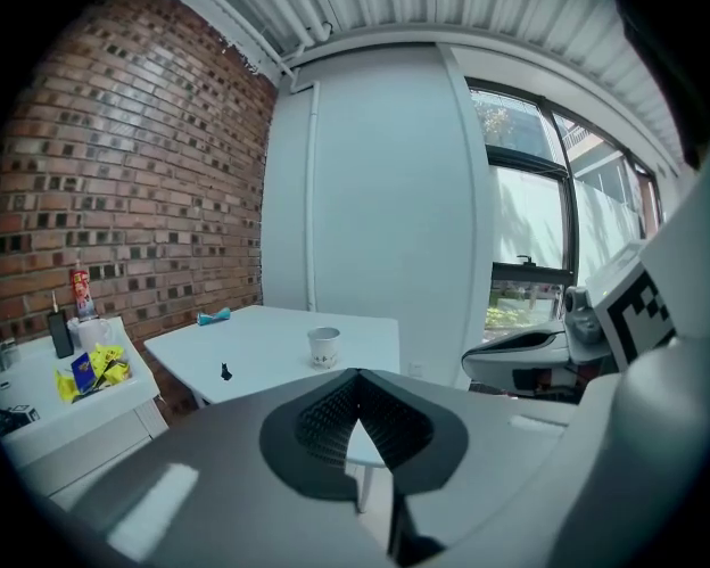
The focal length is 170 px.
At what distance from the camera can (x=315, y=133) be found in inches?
34.47

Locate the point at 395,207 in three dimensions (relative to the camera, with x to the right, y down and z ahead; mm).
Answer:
(206, -392, 825)

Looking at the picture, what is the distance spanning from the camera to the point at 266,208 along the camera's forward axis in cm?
102.5

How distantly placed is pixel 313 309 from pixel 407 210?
75.3 cm

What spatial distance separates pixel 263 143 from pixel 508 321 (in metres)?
2.192

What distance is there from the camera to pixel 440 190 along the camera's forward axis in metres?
0.754

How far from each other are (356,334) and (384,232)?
1.772 ft

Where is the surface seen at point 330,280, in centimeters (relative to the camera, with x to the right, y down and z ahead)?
(-13.8, -1.9, 96.2)

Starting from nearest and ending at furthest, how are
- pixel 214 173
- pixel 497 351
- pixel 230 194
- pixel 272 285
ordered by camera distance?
pixel 497 351, pixel 214 173, pixel 230 194, pixel 272 285

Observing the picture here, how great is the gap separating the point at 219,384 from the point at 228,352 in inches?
5.71

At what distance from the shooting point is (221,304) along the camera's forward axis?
2.627ft

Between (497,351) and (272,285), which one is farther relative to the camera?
(272,285)

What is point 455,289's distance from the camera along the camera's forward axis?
2.610 feet

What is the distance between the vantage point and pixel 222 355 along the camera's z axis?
373 millimetres

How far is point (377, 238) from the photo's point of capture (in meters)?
0.868

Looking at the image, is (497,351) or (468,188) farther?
(468,188)

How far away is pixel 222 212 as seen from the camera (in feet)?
2.494

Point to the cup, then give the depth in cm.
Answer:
(325, 347), 34.5 cm
